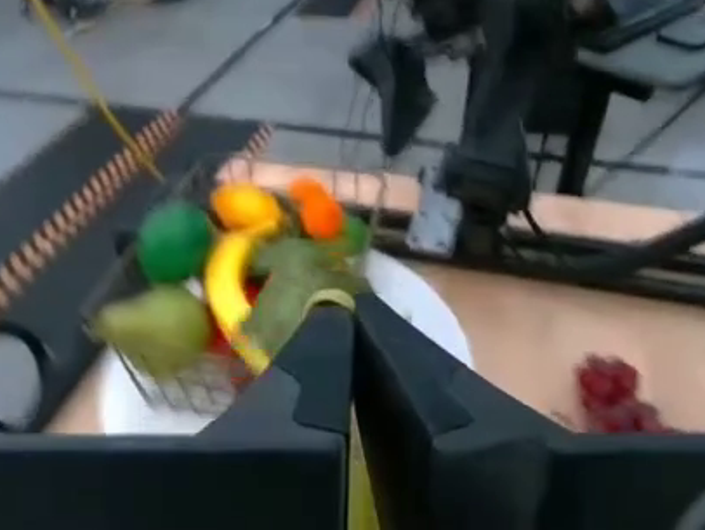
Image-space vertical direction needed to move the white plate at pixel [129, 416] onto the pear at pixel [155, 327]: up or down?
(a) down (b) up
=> b
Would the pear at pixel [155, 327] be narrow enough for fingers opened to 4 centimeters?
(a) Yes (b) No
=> b
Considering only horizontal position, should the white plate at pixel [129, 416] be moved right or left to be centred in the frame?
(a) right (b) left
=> a
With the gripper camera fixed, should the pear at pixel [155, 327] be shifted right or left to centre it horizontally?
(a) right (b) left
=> a
